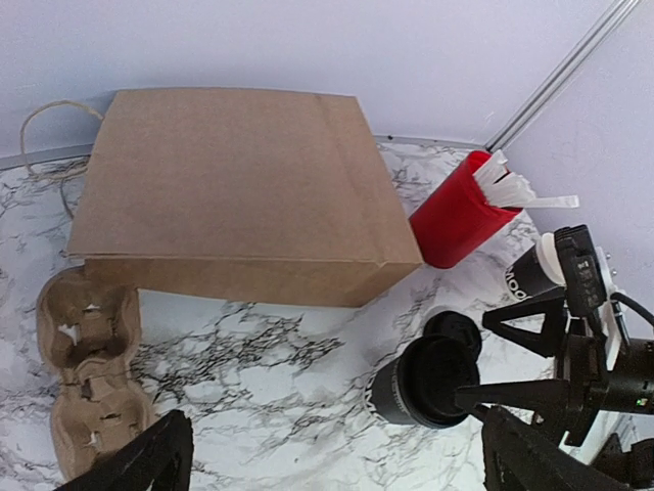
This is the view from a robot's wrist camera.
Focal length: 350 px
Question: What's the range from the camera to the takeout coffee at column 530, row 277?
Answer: 488 millimetres

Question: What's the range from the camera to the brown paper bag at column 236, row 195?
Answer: 268 millimetres

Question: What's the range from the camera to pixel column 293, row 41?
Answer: 403 millimetres

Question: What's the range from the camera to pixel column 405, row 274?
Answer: 353 millimetres

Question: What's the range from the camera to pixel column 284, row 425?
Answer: 320 millimetres

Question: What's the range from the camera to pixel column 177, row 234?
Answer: 225 millimetres

